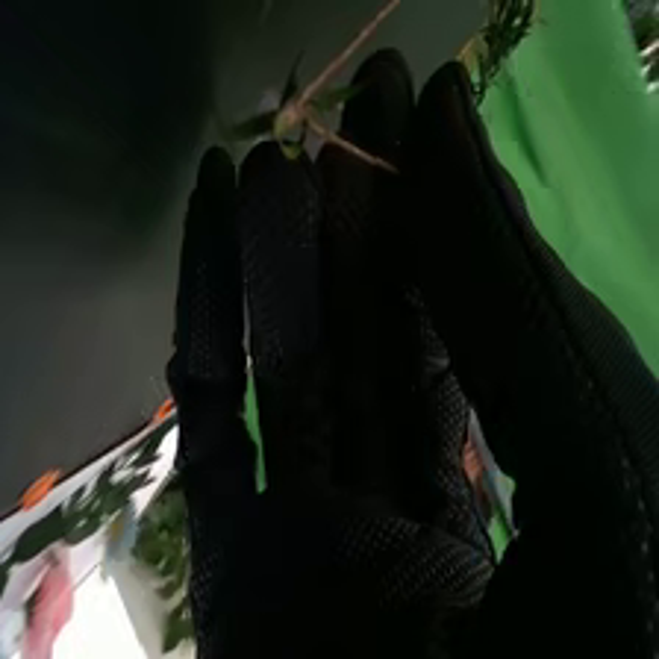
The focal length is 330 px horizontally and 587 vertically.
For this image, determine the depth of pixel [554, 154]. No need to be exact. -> 125 centimeters
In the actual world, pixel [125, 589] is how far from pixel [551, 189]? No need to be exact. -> 297 centimeters
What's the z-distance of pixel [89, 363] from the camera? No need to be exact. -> 13 centimeters
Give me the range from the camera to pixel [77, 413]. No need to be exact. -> 15 centimeters
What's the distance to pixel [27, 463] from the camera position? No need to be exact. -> 13 centimeters
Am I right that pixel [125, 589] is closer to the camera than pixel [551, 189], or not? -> No
